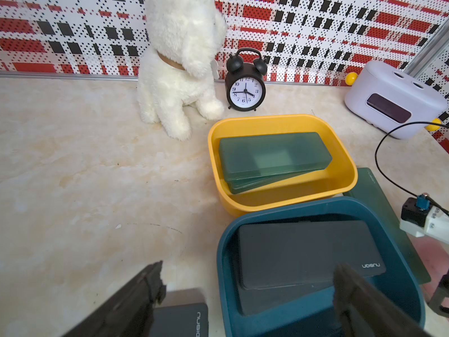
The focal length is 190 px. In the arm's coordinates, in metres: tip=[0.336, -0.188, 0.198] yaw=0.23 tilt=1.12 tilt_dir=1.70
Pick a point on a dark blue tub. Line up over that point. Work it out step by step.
Dark blue tub: pixel (303, 317)
Going straight down, the gripper lands at: (221, 295)
Gap right in the image ~ 0.115 m
Gap up in the image ~ -0.018 m
Image right, in the arm's axes = (cos(yaw), sin(yaw)) = (cos(0.23), sin(0.23)) = (0.974, 0.228)
Image up, in the arm's axes = (-sin(yaw), cos(yaw)) = (-0.228, 0.974)
Move = gap right * image right + gap up * image up = 0.115 * (0.974, 0.228) + (-0.018) * (-0.228, 0.974) = (0.116, 0.009) m
Target = tip + move = (0.336, -0.188) + (0.116, 0.009) = (0.452, -0.179) m
Length of the move = sqrt(0.116**2 + 0.009**2) = 0.116 m
Lined up before moving (within 0.02 m)? 0.116 >= 0.02, so no
